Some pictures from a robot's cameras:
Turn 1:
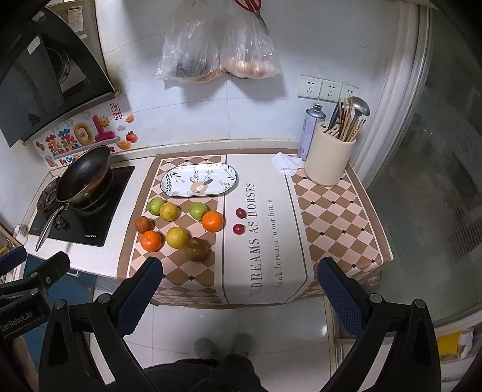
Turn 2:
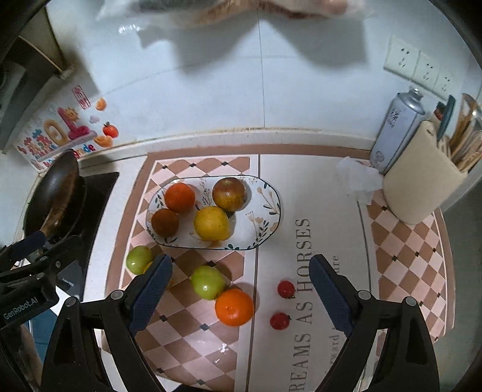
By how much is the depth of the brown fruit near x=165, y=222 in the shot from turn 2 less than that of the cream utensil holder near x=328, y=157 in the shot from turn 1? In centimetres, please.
23.0
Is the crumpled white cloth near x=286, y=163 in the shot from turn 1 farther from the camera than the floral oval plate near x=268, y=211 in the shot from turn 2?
yes
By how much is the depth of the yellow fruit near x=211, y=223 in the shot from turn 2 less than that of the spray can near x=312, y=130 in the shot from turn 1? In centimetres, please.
31.1
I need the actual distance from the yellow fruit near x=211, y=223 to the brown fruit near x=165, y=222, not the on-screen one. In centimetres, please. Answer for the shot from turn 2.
9.2
